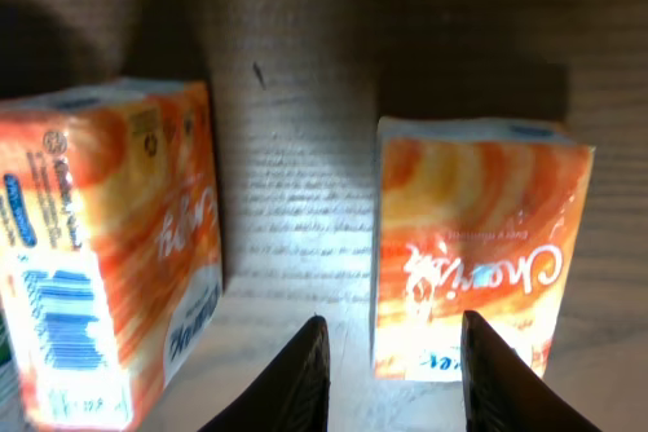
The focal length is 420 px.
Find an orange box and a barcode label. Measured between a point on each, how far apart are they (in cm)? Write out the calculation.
Orange box: at (486, 177), depth ≈ 9.7 cm
Barcode label: at (82, 375), depth ≈ 8.9 cm
Gap in the image plane ≈ 9.9 cm
Depth gap = 9.7 - 8.9 = 0.8 cm
Total distance = √(gap in the image plane² + depth gap²) = √(9.9² + 0.8²) = 9.9 cm
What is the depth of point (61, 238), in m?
0.078
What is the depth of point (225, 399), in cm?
16.2
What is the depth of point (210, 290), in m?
0.125
